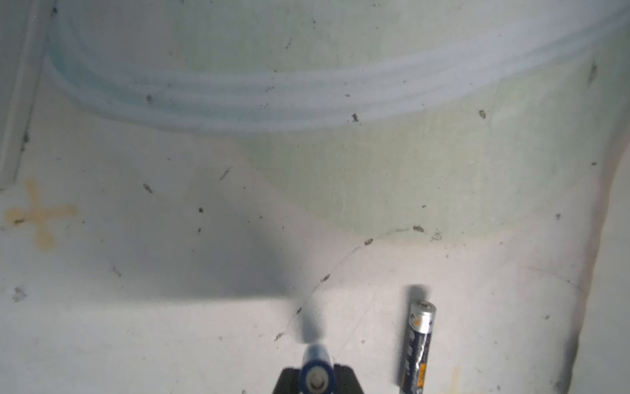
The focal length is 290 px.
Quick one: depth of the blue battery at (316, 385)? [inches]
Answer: Roughly 3.3 inches from the viewpoint.
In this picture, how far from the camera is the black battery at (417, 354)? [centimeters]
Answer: 12.1 centimeters from the camera.
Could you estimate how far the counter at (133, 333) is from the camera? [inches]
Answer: The camera is 4.6 inches from the counter at (133, 333).
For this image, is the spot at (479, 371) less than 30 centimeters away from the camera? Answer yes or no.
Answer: Yes.
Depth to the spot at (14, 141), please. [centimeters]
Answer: I'd say 9.8 centimeters.
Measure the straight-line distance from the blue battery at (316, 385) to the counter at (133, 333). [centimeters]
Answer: They're about 8.0 centimeters apart.
